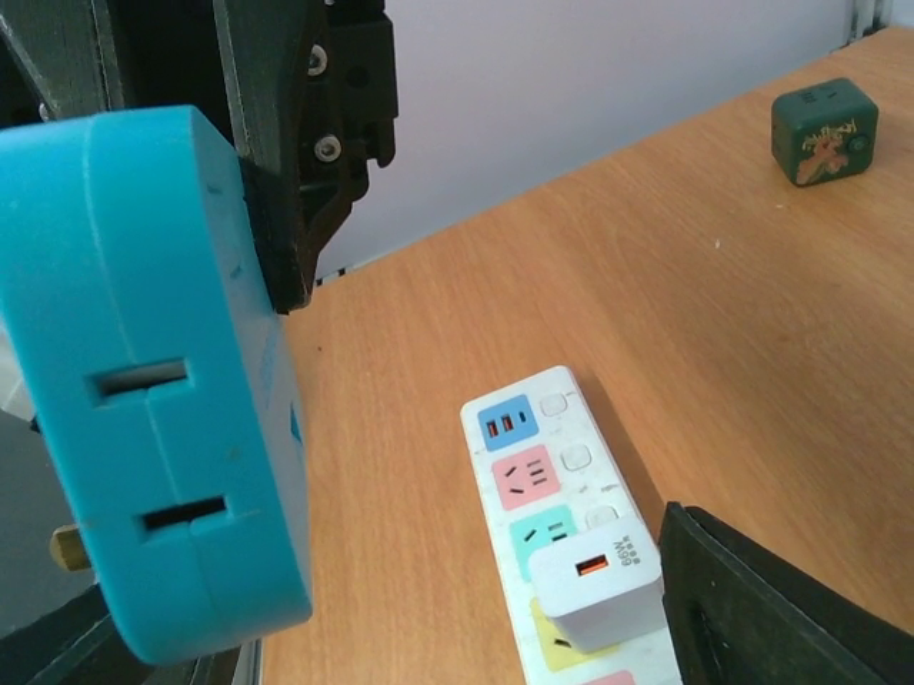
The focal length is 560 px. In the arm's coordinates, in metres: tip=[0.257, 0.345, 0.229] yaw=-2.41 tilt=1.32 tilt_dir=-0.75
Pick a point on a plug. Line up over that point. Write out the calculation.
Plug: pixel (597, 578)
Where the gripper would land: (456, 537)
Offset right in the image ≈ 0.012 m
Offset up in the image ≈ 0.052 m, after correcting for the viewing angle (in raw pixels, the point is below the landing spot)
Image right, in the arm's axes = (cos(yaw), sin(yaw)) = (cos(-2.41), sin(-2.41)) = (-0.744, -0.668)
Image up, in the arm's axes = (-sin(yaw), cos(yaw)) = (0.668, -0.744)
Move = offset right × image right + offset up × image up = 0.012 × (-0.744, -0.668) + 0.052 × (0.668, -0.744) = (0.026, -0.047) m
Target = tip + move = (0.257, 0.345) + (0.026, -0.047) = (0.283, 0.298) m
Distance to move = √(0.026² + (-0.047)²) = 0.054 m
Lined up to begin with (within 0.02 m)? 0.054 ≥ 0.02, so no
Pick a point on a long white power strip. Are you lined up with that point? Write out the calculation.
Long white power strip: pixel (550, 484)
Where the gripper would land: (456, 537)
Offset right in the image ≈ -0.008 m, after correcting for the viewing angle (in raw pixels, the point is right of the landing spot)
Offset up in the image ≈ 0.132 m
Image right, in the arm's axes = (cos(yaw), sin(yaw)) = (cos(-2.41), sin(-2.41)) = (-0.744, -0.668)
Image up, in the arm's axes = (-sin(yaw), cos(yaw)) = (0.668, -0.744)
Move = offset right × image right + offset up × image up = -0.008 × (-0.744, -0.668) + 0.132 × (0.668, -0.744) = (0.094, -0.093) m
Target = tip + move = (0.257, 0.345) + (0.094, -0.093) = (0.351, 0.252) m
Distance to move = √(0.094² + (-0.093)²) = 0.132 m
Lined up (within 0.02 m)? 0.132 ≥ 0.02, so no
